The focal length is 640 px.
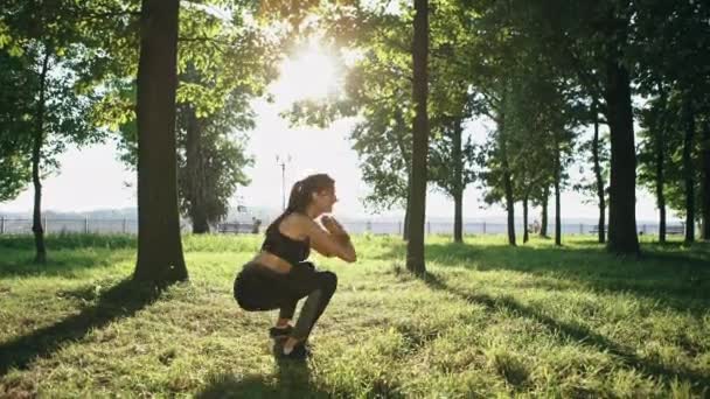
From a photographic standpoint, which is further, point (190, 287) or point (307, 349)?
point (190, 287)

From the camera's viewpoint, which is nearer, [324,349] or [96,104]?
[324,349]

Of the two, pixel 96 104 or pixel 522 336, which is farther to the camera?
pixel 96 104

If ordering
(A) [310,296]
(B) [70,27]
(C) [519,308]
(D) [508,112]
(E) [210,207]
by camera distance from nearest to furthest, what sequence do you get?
(A) [310,296], (C) [519,308], (B) [70,27], (D) [508,112], (E) [210,207]

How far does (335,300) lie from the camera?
31.7 ft

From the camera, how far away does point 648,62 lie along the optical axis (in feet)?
43.4

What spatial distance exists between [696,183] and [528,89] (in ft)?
85.5

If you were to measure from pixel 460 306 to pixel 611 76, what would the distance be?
14.1 meters

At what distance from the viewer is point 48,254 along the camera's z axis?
1895cm

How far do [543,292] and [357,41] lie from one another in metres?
7.34

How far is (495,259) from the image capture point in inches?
743

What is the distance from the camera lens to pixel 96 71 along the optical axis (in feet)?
40.8

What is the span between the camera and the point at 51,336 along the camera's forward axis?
706cm

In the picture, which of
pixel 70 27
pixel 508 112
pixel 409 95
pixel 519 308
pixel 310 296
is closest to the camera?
pixel 310 296

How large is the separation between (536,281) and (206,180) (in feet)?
92.6

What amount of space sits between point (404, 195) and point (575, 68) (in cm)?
2129

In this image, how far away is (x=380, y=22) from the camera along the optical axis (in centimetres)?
1453

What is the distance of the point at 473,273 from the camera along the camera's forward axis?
45.5 ft

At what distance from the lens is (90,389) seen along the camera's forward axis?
5387 millimetres

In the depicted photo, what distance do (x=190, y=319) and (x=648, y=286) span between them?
8.42 meters

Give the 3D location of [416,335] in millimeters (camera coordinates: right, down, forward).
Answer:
(677, 1502, 7094)

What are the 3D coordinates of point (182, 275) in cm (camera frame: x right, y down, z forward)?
(-291, 129, 1086)

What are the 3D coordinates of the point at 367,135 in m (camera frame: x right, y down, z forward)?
(0.71, -3.67, 37.03)
